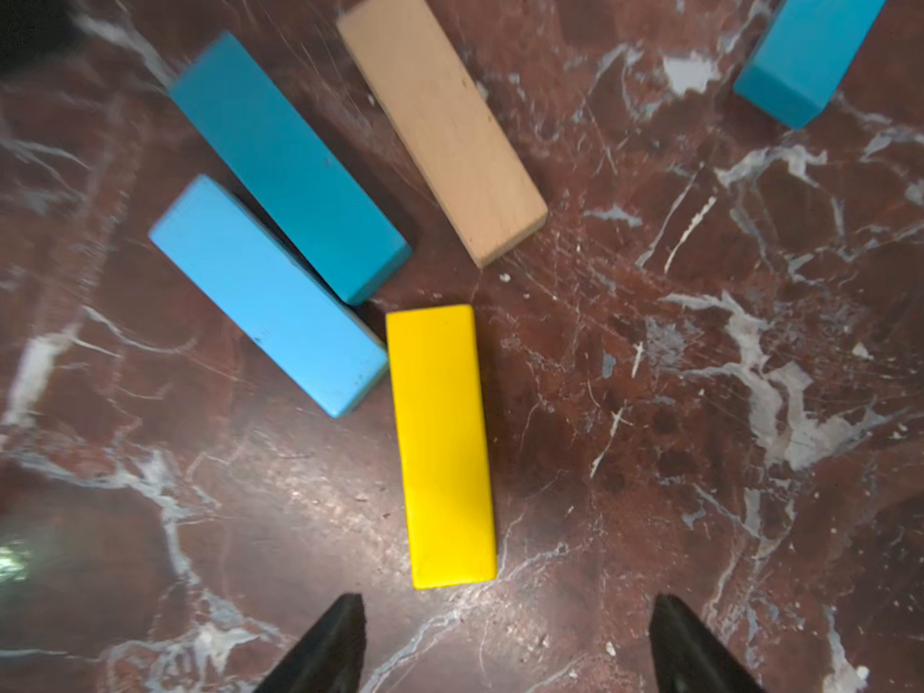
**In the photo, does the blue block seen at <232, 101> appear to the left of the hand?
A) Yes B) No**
A

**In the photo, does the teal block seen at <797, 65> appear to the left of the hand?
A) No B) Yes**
A

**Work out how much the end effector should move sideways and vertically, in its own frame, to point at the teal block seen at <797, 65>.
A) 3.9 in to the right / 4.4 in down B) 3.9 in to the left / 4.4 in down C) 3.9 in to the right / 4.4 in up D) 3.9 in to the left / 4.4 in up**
C

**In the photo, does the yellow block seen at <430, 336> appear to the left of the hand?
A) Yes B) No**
A

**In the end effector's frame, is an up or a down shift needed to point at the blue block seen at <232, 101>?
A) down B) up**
B

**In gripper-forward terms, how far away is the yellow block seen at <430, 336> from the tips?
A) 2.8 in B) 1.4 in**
A

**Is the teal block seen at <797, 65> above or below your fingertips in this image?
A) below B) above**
B

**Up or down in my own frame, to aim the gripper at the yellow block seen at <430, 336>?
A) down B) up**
B

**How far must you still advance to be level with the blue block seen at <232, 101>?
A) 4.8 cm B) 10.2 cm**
B

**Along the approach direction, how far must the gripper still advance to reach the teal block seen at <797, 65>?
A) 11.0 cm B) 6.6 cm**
A

